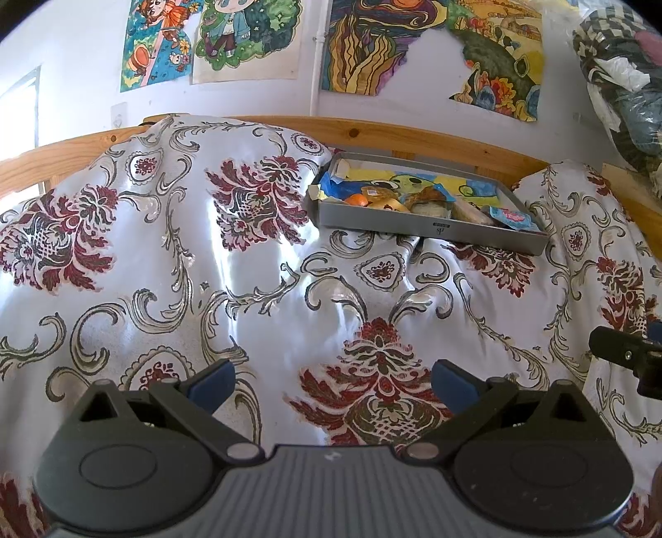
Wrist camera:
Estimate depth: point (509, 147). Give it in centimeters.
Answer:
60.4 centimeters from the camera.
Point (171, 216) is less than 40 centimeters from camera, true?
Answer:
Yes.
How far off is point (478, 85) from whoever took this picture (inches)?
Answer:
Estimated at 21.3 inches.
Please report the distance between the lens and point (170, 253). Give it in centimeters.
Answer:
I'd say 30.4 centimeters.
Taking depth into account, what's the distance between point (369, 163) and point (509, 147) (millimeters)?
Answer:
I'd say 368 millimeters.
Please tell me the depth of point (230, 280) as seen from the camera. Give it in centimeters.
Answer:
It's 31.2 centimeters away.
